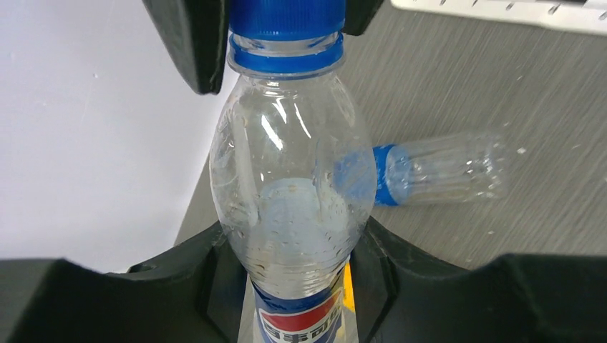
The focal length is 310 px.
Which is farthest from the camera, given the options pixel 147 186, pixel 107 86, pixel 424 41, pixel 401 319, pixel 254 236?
pixel 147 186

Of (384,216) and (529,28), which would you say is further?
(384,216)

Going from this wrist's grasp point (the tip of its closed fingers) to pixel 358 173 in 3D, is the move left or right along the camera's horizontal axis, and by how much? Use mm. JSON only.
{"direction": "right", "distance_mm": 20}

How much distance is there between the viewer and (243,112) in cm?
8.2

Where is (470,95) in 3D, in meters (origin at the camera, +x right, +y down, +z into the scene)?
(0.174, -0.080, 0.319)

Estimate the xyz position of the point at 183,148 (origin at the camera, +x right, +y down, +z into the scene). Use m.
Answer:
(-0.259, -0.050, 0.667)

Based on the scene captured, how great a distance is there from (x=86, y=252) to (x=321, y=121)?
762 millimetres

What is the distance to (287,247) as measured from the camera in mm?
91

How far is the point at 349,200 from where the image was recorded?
0.309 ft

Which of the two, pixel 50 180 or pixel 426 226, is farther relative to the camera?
pixel 50 180

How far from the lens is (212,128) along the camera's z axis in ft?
2.235

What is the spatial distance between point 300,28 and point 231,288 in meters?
0.082

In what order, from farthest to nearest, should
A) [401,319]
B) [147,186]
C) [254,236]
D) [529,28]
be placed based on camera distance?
[147,186], [529,28], [254,236], [401,319]

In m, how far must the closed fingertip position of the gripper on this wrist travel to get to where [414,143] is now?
0.205

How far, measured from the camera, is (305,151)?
8.2cm

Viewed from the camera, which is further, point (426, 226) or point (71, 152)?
point (71, 152)

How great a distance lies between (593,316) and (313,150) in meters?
0.062

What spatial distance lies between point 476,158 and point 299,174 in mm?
228

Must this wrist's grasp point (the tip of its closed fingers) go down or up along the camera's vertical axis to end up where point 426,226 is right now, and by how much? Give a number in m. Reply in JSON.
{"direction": "down", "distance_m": 0.040}

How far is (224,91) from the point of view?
25.67 inches

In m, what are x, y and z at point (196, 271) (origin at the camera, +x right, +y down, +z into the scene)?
(-0.024, 0.022, 0.070)

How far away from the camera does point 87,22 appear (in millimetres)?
476

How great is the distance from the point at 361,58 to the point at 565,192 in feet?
0.910

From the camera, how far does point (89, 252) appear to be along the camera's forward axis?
25.88 inches

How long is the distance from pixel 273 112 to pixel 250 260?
0.160ft

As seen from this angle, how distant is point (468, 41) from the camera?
1.073 feet

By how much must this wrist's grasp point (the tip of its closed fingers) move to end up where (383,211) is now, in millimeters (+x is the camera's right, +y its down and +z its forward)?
(99, 29, 223)
